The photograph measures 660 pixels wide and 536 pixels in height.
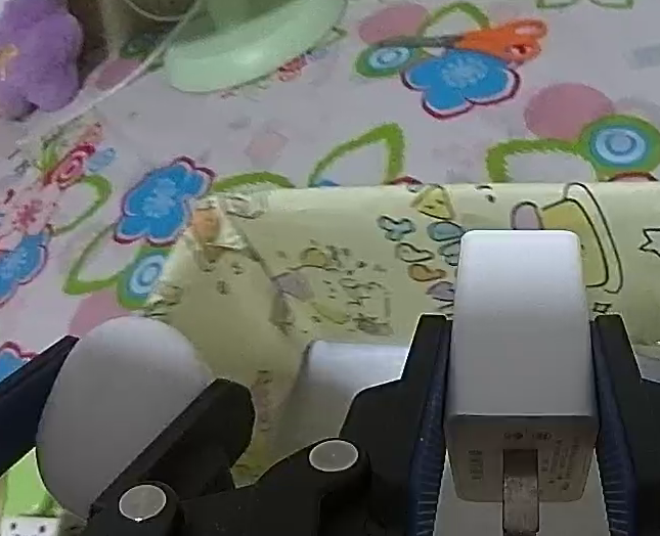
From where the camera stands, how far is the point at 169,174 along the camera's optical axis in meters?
0.436

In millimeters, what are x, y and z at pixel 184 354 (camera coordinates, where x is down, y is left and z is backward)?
(21, 36, -152)

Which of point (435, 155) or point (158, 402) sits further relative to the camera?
point (435, 155)

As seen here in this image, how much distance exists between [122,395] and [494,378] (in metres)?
0.090

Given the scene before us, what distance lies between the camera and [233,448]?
14.2 cm

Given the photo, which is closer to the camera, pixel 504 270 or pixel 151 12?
pixel 504 270

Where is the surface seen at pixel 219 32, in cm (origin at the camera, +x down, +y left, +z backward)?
(-19.4, 10.3, -51.0)

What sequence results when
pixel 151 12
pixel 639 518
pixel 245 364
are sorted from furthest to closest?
pixel 151 12 → pixel 245 364 → pixel 639 518

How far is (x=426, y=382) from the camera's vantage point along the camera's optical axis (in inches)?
3.94

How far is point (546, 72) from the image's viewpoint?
37.2 centimetres

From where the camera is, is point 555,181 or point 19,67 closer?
point 555,181

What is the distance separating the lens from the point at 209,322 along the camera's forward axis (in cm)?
22.4

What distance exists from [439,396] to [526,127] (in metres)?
0.280

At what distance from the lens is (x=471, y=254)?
12.3cm

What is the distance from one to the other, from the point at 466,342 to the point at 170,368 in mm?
75

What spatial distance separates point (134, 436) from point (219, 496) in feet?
0.212

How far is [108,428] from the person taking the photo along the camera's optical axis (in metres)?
0.143

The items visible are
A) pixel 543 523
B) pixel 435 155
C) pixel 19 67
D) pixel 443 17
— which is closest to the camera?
pixel 543 523

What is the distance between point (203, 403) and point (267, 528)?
0.068 meters

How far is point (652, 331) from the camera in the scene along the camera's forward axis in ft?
0.705

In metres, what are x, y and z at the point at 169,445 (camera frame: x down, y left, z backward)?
(0.036, 0.034, -0.122)

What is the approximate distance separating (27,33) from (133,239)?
11.62 inches

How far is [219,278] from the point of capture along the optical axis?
228 millimetres
